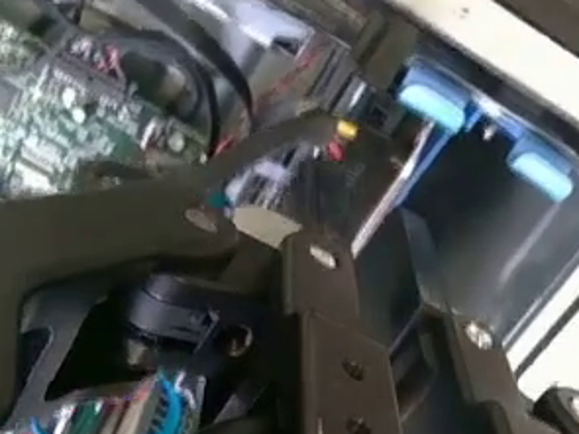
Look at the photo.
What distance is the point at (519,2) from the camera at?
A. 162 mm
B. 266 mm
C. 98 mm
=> A
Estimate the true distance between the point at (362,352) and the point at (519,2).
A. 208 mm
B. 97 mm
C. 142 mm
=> B
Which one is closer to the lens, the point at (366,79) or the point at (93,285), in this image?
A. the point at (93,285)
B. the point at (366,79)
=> A
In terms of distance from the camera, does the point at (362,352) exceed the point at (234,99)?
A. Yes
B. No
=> B
